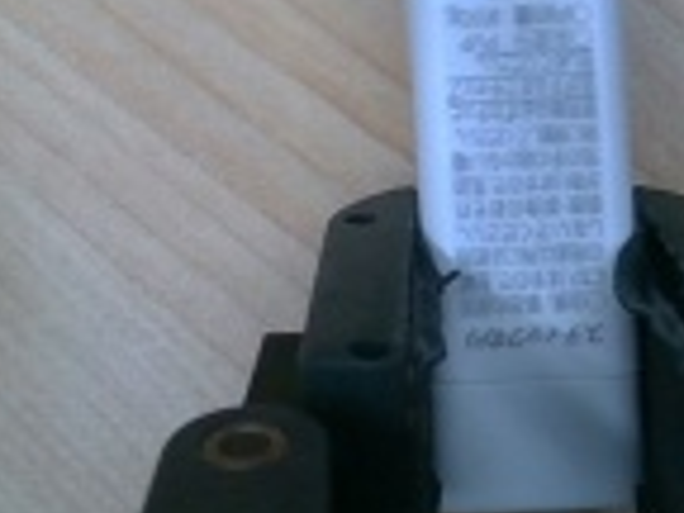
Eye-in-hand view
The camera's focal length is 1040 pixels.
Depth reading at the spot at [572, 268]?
77 mm.
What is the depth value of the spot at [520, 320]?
78 mm.
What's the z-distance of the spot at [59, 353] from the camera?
117 mm.
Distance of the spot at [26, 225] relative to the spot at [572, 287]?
66 mm.
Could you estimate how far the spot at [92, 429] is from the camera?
117 mm.
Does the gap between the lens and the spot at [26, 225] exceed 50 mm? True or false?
True.
